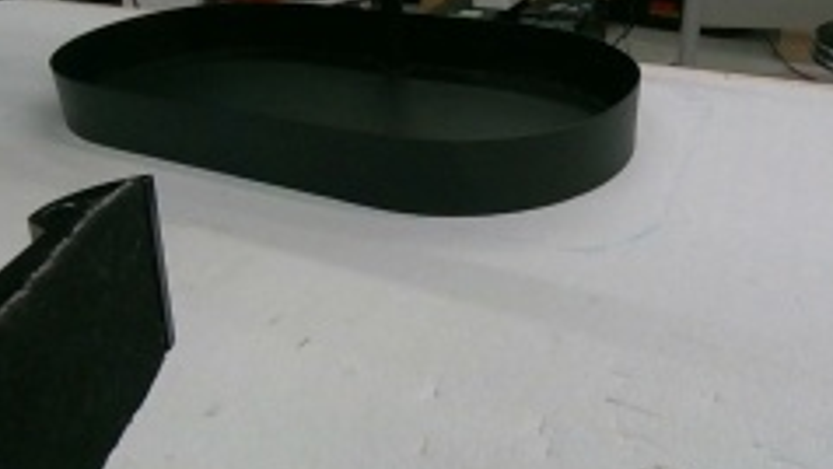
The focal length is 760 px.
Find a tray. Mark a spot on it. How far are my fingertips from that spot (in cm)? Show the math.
Where the fingertips would meet: pixel (489, 236), depth ≈ 11.2 cm
Tray: pixel (355, 110), depth ≈ 38.9 cm
Ahead = object depth - fingertip depth = 38.9 - 11.2 = 27.7 cm
Right of the fingertips ≈ -4.6 cm
Down from the fingertips ≈ -4.4 cm
Total distance = sqrt(ahead^2 + right^2 + down^2) = sqrt(27.7^2 + (-4.6)^2 + (-4.4)^2) = 28.4 cm
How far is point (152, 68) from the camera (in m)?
0.443
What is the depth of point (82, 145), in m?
0.351
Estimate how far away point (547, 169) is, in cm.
28.2
